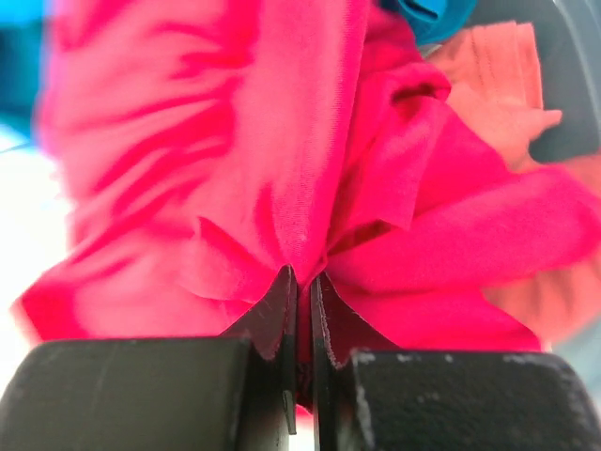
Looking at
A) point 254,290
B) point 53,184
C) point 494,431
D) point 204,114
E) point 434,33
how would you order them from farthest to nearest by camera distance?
point 53,184 → point 434,33 → point 204,114 → point 254,290 → point 494,431

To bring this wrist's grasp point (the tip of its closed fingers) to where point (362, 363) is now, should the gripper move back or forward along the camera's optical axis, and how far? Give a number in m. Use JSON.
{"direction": "back", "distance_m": 0.116}

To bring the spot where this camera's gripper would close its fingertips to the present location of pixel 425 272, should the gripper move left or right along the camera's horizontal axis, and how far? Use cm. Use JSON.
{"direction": "right", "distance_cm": 5.1}

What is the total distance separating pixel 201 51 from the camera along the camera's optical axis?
16.8 cm

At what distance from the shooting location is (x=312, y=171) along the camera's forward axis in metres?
0.137

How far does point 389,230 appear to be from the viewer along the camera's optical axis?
0.154 metres

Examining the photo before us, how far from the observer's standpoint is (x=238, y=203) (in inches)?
6.47

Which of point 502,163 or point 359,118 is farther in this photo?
point 502,163

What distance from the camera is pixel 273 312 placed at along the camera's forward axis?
96mm

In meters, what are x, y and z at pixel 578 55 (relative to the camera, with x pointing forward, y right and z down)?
(0.194, 0.144, -0.093)

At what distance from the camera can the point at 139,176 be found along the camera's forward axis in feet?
0.586

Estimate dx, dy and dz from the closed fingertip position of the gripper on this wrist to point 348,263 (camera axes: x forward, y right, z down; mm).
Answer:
(4, 18, -5)

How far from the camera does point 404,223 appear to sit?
14.9cm

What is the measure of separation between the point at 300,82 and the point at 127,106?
0.086 m

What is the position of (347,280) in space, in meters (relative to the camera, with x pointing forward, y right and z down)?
(0.155, 0.017, 0.021)

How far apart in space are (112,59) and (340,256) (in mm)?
139

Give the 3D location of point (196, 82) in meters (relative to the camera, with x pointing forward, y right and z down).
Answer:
(0.172, -0.052, -0.070)

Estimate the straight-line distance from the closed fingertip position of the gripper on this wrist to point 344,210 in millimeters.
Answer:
31

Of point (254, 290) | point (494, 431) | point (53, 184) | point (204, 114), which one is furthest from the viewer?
point (53, 184)

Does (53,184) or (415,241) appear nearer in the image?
(415,241)

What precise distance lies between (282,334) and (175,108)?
5.27 inches

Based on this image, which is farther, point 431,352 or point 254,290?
point 254,290

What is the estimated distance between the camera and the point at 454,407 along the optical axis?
0.030 metres

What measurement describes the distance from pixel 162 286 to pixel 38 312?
78mm

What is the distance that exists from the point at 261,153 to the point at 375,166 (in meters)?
0.048

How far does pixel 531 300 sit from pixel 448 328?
0.057m

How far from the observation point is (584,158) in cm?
18.9
